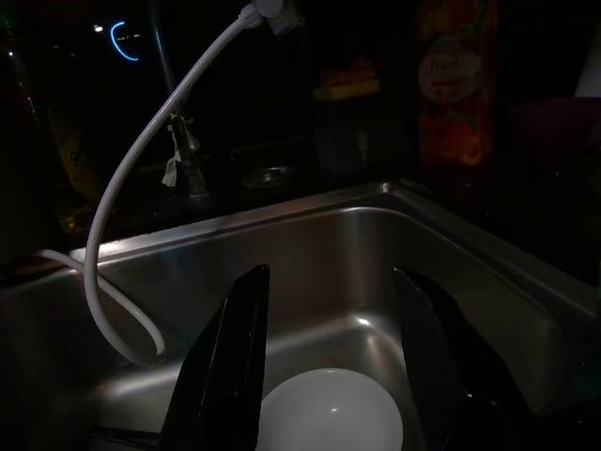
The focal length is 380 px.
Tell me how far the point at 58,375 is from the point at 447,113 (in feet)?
1.900

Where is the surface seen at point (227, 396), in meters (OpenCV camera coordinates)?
(-0.012, 0.030, 0.064)

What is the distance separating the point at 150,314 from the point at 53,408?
154 mm

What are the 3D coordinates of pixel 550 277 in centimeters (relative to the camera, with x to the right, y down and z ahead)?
(18.6, 4.4, 27.9)

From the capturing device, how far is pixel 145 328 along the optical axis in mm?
483

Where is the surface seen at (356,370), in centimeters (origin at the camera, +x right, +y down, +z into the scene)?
(7.3, 19.5, 48.4)

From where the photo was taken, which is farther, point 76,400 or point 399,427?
point 76,400

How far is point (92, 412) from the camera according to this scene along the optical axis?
0.481 meters

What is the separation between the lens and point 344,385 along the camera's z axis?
0.430 m

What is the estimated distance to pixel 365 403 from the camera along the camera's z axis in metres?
0.412

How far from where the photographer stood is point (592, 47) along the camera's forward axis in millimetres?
473

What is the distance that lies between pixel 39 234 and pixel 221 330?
0.479 m

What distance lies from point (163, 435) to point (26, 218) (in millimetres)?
480

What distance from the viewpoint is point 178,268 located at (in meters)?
0.481

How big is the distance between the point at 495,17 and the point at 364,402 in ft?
1.488

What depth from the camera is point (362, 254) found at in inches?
20.34

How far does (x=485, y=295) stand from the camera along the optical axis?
33.5 cm

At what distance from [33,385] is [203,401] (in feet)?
1.662

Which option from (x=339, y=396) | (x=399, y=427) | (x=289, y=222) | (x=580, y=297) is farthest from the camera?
(x=289, y=222)

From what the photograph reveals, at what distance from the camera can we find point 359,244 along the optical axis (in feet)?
1.690

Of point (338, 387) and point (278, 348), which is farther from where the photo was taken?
point (278, 348)

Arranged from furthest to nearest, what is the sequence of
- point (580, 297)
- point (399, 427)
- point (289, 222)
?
1. point (289, 222)
2. point (399, 427)
3. point (580, 297)
